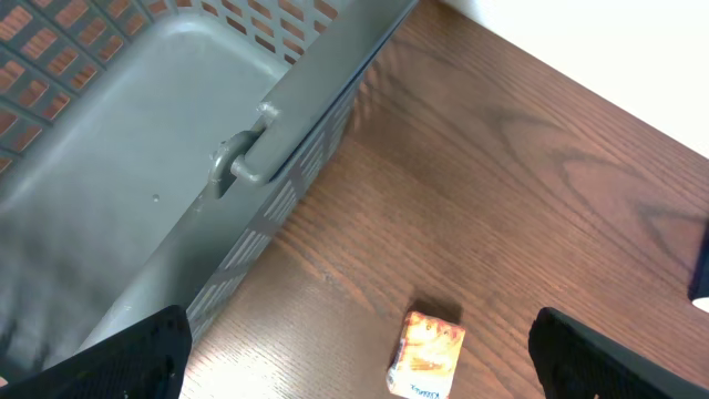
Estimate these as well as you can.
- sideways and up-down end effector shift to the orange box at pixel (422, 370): right by 6 centimeters, down by 21 centimeters
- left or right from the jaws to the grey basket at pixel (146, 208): left
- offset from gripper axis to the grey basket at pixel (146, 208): left by 21 centimeters, down by 9 centimeters
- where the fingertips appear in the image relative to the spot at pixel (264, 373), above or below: above
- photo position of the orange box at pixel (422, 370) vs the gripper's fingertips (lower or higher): lower
